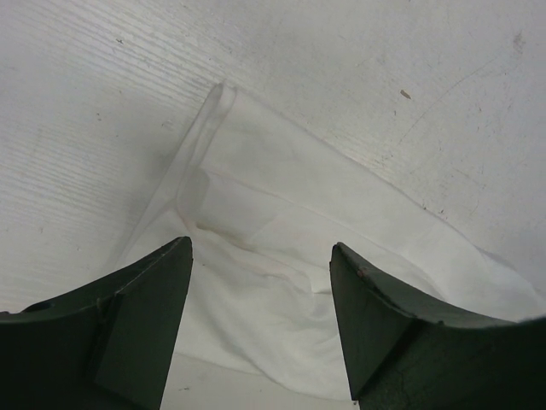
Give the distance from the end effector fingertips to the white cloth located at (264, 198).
12 centimetres
